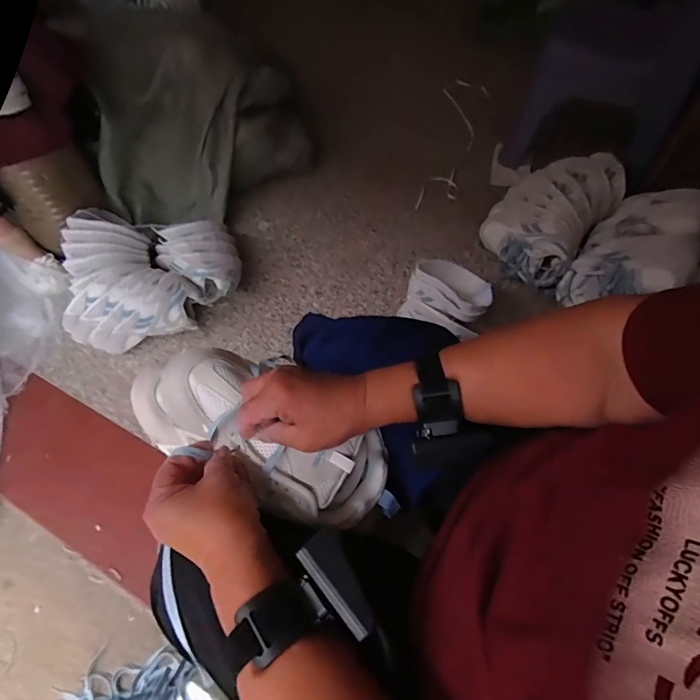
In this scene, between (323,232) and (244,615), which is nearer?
(244,615)

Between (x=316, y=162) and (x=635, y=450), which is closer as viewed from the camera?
(x=635, y=450)

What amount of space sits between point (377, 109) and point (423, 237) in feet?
1.503

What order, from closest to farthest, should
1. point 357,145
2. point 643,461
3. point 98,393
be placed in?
point 643,461, point 98,393, point 357,145

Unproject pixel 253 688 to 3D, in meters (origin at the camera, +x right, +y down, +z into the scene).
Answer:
(-0.056, 0.195, 0.250)

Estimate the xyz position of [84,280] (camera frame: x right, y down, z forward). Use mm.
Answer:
(-559, -146, 916)

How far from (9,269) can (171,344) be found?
1.576ft

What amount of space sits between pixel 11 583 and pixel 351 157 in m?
1.302

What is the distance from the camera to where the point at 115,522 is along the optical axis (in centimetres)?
80.0

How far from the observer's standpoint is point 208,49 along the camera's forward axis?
45.81 inches

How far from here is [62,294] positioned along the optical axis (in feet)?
3.440

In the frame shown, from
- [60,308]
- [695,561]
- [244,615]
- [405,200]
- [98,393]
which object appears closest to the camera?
[695,561]

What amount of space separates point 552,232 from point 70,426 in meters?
1.103

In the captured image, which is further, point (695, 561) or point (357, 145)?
point (357, 145)

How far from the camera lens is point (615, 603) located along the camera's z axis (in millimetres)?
204

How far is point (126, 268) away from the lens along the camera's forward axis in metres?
0.950

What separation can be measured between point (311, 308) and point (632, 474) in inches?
33.93

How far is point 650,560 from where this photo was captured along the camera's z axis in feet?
0.677

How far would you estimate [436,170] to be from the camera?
1.343 metres

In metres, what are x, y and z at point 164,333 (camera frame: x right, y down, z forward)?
(-0.410, -0.036, 0.963)

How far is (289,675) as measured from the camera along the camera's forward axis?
0.247m

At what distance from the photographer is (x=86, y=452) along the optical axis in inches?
34.39
